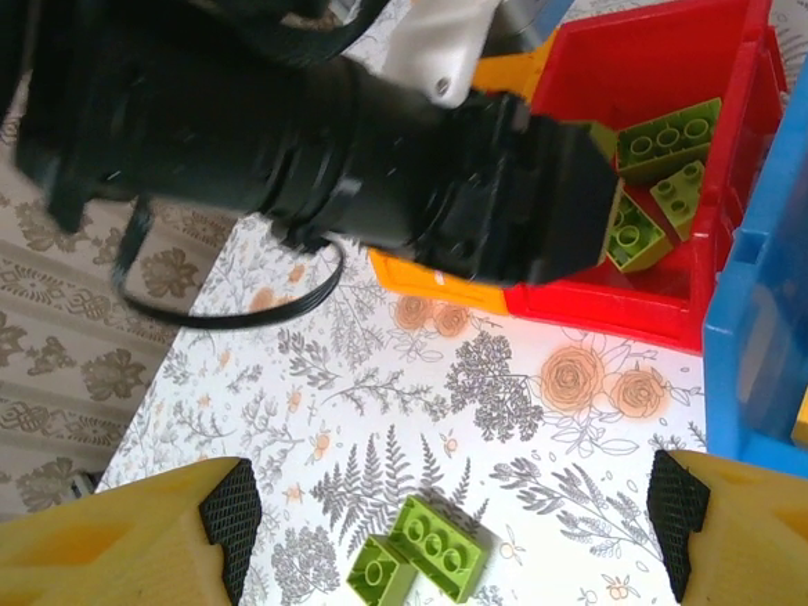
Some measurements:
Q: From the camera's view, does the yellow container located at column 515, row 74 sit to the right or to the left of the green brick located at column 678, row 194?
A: Left
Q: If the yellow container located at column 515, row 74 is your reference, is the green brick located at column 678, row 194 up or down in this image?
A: Down
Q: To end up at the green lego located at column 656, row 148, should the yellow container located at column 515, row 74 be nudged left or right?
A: Right
